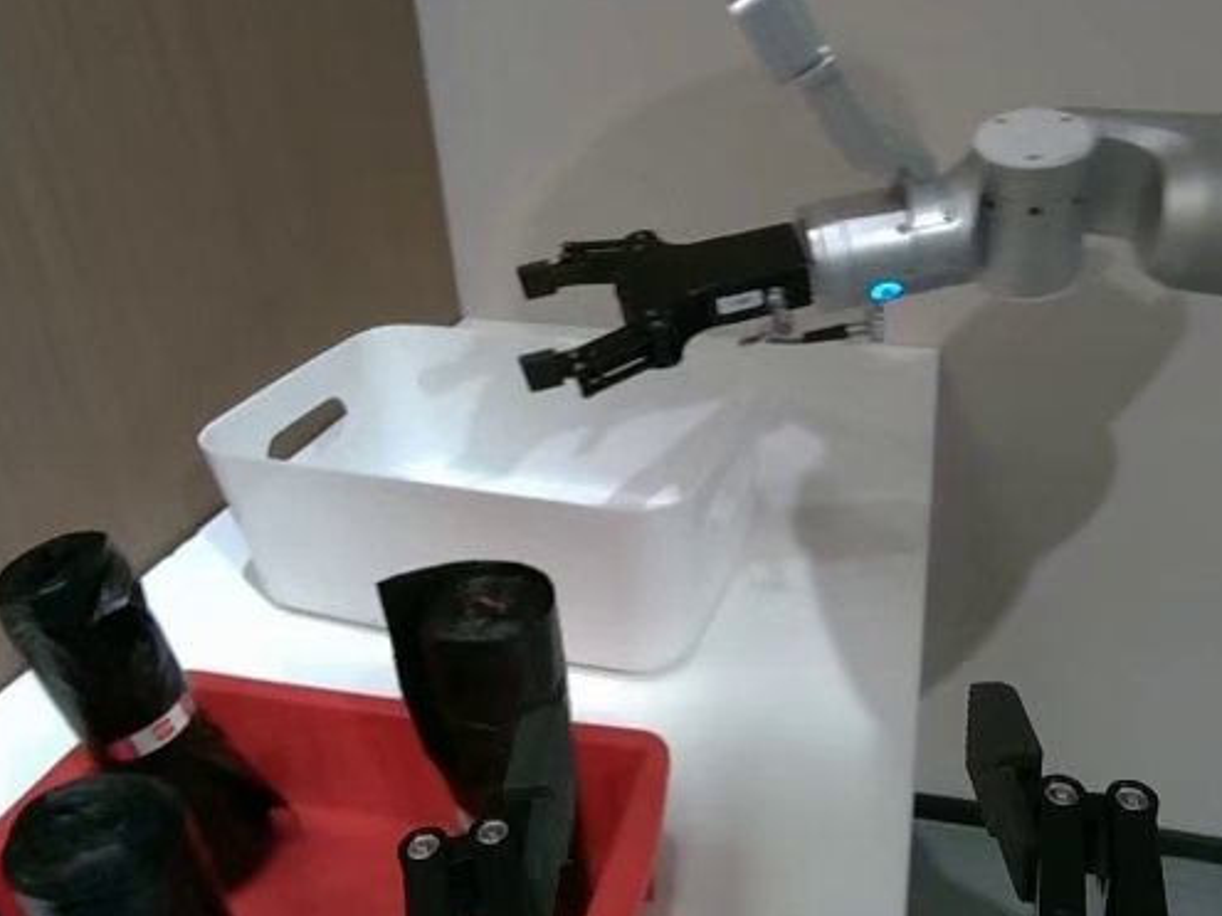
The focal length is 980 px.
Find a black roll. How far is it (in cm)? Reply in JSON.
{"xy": [70, 608], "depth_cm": 33.8}
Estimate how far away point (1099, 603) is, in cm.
106.3
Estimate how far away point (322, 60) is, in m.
0.769
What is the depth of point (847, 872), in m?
0.425
